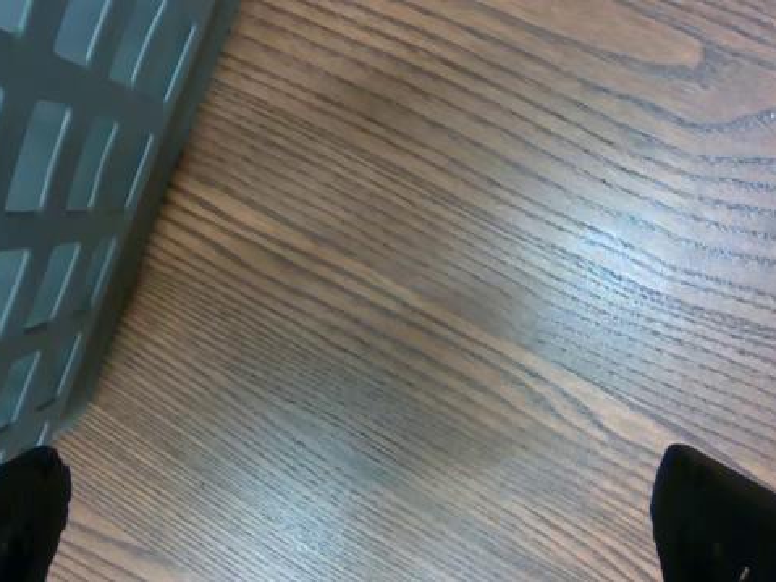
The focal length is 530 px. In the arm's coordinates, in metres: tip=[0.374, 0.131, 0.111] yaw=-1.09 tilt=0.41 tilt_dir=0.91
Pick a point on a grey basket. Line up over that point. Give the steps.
Grey basket: pixel (12, 104)
Going straight down, the gripper lands at: (397, 351)
Gap right in the image ≈ -0.083 m
Gap up in the image ≈ 0.074 m
Image right, in the arm's axes = (cos(yaw), sin(yaw)) = (cos(-1.09), sin(-1.09)) = (0.462, -0.887)
Image up, in the arm's axes = (-sin(yaw), cos(yaw)) = (0.887, 0.462)
Move = gap right * image right + gap up * image up = -0.083 * (0.462, -0.887) + 0.074 * (0.887, 0.462) = (0.027, 0.108) m
Goal = tip + move = (0.374, 0.131) + (0.027, 0.108) = (0.401, 0.239) m
Length of the move = sqrt(0.027^2 + 0.108^2) = 0.111 m
Lined up to begin with (within 0.02 m)? 0.111 >= 0.02, so no
